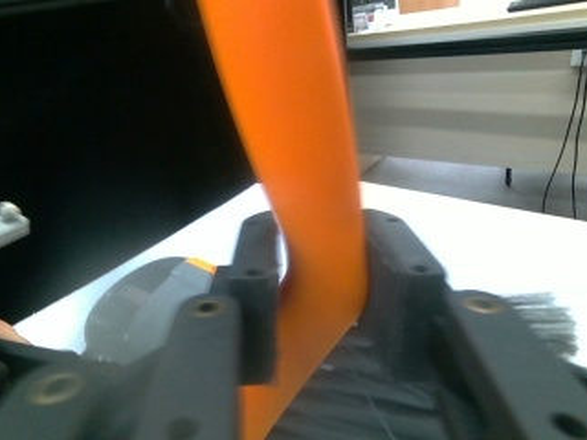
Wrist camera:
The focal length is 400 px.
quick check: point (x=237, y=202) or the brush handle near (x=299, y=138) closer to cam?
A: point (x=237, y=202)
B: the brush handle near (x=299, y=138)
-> B
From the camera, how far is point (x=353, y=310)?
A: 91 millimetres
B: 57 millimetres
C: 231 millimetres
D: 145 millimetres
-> A
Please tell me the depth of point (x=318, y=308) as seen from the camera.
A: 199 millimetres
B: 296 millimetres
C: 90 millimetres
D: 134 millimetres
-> C
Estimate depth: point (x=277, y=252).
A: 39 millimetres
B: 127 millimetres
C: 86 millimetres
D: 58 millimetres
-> C
